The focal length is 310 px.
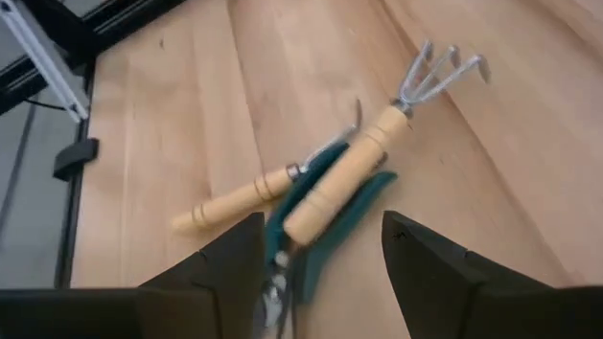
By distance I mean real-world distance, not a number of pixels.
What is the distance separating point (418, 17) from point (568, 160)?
143mm

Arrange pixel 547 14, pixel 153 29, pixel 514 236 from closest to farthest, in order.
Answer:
pixel 514 236 → pixel 547 14 → pixel 153 29

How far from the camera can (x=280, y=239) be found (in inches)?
7.61

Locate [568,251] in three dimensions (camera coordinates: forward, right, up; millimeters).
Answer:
(150, 128, -39)

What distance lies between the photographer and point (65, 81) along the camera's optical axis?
0.347m

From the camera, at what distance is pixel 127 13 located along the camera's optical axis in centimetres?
38.8

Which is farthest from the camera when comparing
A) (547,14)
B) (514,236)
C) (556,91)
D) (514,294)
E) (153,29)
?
(153,29)

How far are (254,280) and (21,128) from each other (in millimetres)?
496

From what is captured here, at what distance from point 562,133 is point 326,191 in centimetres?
13.3

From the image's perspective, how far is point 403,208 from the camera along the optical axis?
0.186 m

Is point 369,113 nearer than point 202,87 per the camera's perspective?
Yes

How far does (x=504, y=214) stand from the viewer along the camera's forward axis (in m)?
0.166

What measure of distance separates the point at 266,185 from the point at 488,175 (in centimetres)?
13.5

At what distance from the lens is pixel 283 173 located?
0.686 ft

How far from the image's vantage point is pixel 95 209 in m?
0.288

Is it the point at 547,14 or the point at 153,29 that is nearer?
the point at 547,14

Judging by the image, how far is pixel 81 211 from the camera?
0.966 feet

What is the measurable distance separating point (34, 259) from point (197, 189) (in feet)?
0.627

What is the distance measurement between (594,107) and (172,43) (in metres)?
0.373

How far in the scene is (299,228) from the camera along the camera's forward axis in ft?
0.578

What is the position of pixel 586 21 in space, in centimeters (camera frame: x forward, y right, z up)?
(19.1, 17.2, 9.0)

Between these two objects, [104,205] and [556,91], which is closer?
[556,91]

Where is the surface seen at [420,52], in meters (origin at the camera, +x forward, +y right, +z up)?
(0.225, 0.086, 0.085)
